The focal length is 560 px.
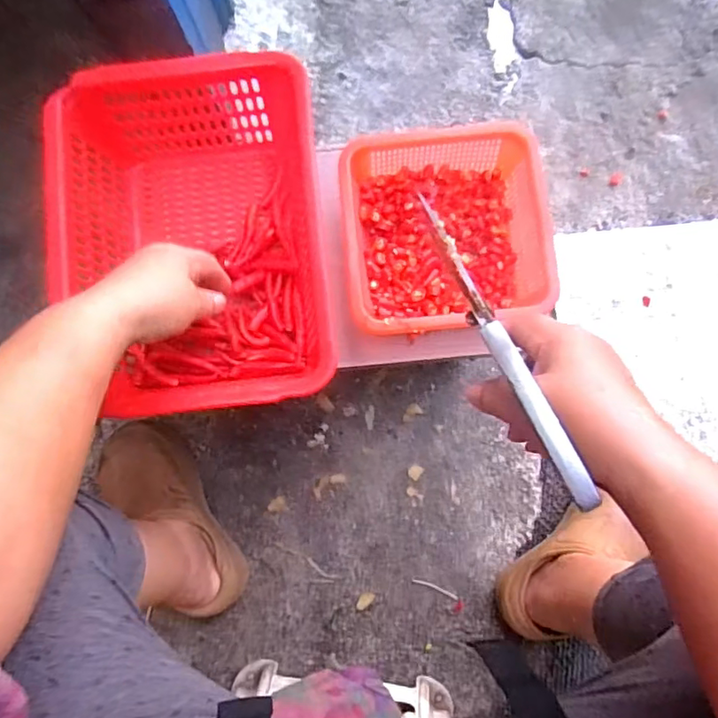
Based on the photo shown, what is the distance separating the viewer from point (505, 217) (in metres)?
0.53

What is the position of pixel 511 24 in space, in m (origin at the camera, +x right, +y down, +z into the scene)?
(0.226, -0.494, 0.843)

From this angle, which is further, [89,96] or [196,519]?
[196,519]

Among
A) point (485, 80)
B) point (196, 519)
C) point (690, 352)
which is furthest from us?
point (485, 80)

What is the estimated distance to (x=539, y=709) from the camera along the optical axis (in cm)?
36.7

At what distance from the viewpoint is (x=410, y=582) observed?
69.0 cm

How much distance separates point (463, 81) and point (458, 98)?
0.03m

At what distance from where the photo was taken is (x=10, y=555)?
26.1 centimetres

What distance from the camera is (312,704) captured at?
0.34 metres

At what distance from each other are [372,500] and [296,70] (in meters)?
0.49

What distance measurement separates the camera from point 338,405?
0.73 m

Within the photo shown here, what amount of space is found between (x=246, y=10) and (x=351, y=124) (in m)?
0.20

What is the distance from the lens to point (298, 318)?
1.675 feet

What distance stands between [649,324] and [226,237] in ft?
1.83

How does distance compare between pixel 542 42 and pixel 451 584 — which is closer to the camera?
pixel 451 584

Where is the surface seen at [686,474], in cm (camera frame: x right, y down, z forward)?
(14.3, 5.0, 23.9)

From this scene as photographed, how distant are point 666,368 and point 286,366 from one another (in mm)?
530

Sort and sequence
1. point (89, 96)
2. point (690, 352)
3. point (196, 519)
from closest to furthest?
point (89, 96) → point (196, 519) → point (690, 352)

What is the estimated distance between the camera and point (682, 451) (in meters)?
0.25

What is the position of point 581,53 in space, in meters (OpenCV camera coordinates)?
(0.333, -0.457, 0.848)

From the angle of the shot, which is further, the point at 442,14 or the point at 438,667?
the point at 442,14

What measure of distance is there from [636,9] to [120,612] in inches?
40.39

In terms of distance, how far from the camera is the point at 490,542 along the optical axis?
0.70m
